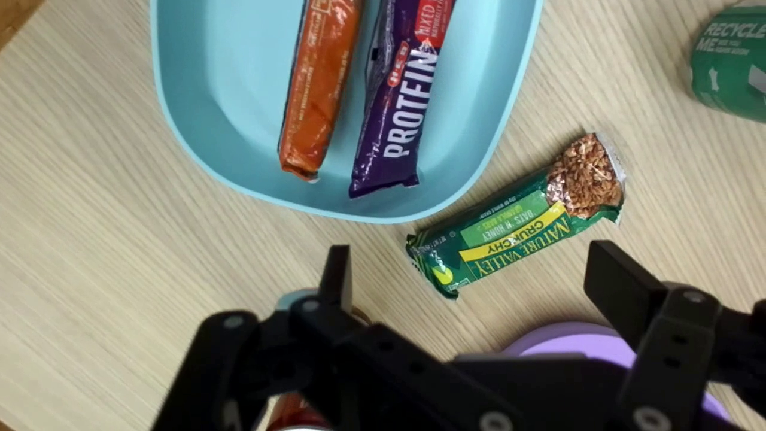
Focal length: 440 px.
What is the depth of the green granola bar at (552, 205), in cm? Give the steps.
Real size ≈ 13.2 cm
Endpoints: (426, 278), (622, 165)
Size in the image = √((622 - 426)² + (278 - 165)²) = 226 px
Distance from the camera = focal length · real size / size in the image = 440 · 13.2 / 226 = 25.7 cm
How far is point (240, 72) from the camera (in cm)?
25.3
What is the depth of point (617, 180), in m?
0.247
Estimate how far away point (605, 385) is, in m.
0.085
